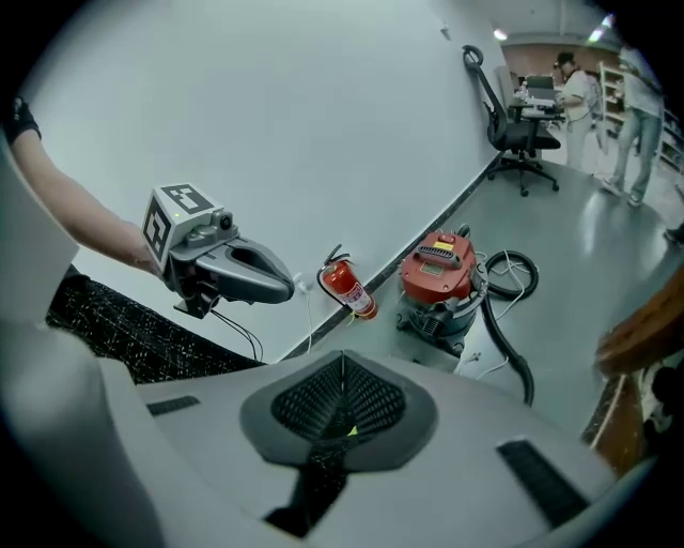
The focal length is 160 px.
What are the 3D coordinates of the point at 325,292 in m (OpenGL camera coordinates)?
(-0.087, -0.113, -0.834)

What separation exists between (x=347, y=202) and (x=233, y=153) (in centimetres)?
47.9

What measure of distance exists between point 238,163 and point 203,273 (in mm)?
506

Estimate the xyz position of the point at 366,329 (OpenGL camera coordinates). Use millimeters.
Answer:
(137, -328, -876)

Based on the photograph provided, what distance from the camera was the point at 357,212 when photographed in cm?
71.3

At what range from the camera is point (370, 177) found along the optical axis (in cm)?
65.7

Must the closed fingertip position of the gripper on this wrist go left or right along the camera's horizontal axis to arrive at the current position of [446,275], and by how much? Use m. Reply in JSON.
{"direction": "right", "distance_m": 0.290}

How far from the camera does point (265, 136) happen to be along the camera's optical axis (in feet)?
1.370

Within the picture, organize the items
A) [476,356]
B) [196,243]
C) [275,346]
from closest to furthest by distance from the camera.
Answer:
1. [196,243]
2. [476,356]
3. [275,346]

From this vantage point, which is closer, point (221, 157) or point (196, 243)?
point (196, 243)

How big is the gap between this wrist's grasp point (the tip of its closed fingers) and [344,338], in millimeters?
861

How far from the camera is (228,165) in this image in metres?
0.410

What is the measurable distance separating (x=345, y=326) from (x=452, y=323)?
597 mm

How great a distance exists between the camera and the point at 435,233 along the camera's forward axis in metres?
0.513

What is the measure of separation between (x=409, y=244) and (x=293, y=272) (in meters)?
0.730

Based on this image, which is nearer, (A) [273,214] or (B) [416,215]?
(A) [273,214]

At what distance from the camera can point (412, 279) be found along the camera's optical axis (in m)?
0.437

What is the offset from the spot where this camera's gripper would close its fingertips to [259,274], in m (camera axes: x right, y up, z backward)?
(-0.079, 0.050, -0.050)

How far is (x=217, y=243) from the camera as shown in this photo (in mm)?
162

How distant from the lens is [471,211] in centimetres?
99.5

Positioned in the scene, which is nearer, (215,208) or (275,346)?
(215,208)

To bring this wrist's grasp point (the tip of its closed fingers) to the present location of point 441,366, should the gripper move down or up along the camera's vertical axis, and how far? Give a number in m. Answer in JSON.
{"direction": "down", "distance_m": 0.335}

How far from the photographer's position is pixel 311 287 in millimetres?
780

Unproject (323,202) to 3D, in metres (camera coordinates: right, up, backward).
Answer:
(-0.076, 0.280, -0.624)

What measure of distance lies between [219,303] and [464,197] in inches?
69.14

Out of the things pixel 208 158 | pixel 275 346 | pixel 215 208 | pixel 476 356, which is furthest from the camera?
pixel 275 346

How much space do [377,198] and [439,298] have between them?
0.547 metres
